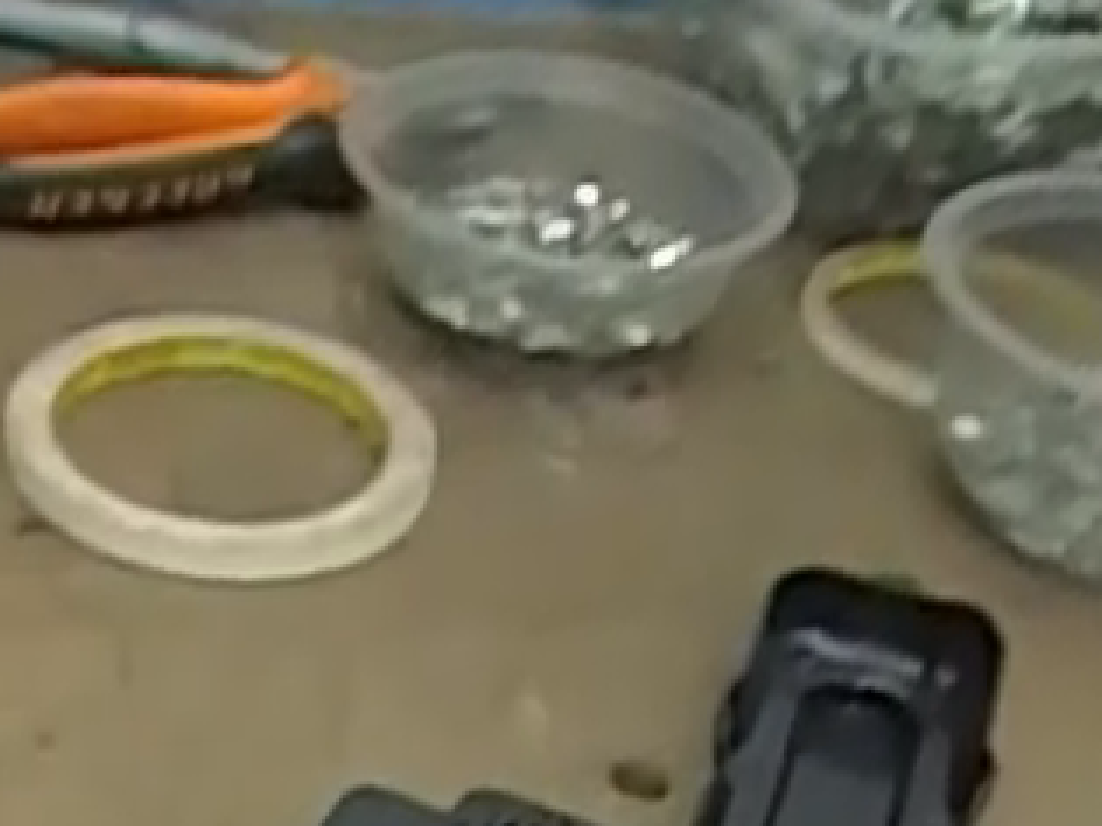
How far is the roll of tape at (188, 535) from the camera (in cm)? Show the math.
Opposite edges: (4, 446), (439, 446)
Real size ≈ 10.2 cm
Size in the image = 439 − 4 = 435 px
Focal length ≈ 2570 px
Depth = focal length × real size / size in the image = 2570 × 10.2 / 435 = 60.3 cm
